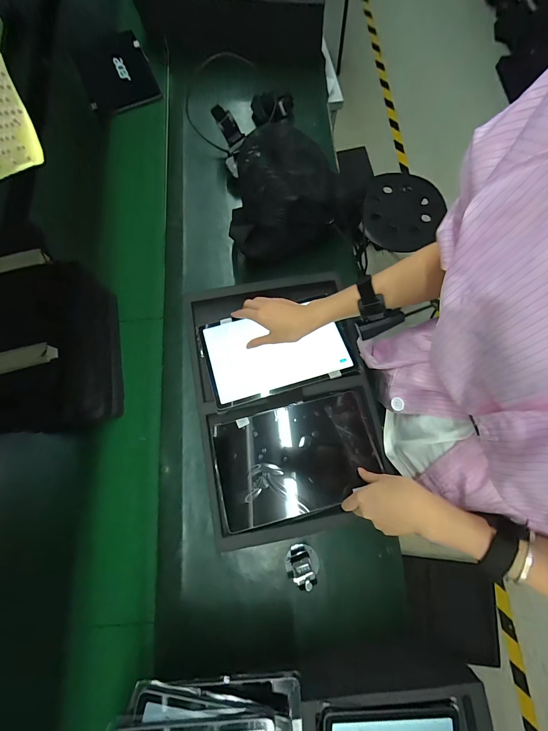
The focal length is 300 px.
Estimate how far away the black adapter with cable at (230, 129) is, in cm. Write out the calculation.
Endpoints: (216, 104), (238, 150)
Real size ≈ 10.8 cm
Size in pixels = sqrt((238 - 216)^2 + (150 - 104)^2) = 51 px
Distance = focal length * real size / size in pixels = 300 * 10.8 / 51 = 63.5 cm
